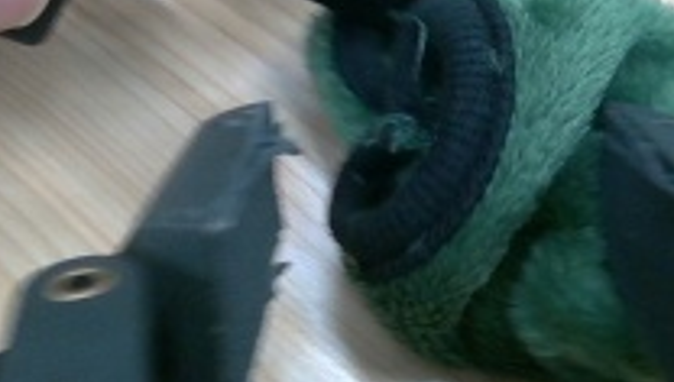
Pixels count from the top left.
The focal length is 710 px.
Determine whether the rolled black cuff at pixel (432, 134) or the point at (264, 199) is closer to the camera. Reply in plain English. In the comparison between the rolled black cuff at pixel (432, 134) and the point at (264, 199), the closer to the camera is the point at (264, 199).
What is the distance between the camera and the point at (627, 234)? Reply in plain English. By my estimate, the point at (627, 234) is 3.2in from the camera.
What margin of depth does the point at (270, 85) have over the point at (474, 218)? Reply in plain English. The additional distance from the camera to the point at (270, 85), beyond the point at (474, 218), is 1.8in.
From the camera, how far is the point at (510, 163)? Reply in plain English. The image puts the point at (510, 163) at a depth of 4.0in.
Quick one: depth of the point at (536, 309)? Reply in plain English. In camera coordinates, the point at (536, 309) has a depth of 4.2in.
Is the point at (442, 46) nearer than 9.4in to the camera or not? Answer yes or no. Yes.
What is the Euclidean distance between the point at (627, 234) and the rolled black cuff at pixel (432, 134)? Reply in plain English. The distance of the point at (627, 234) from the rolled black cuff at pixel (432, 134) is about 1.5in.
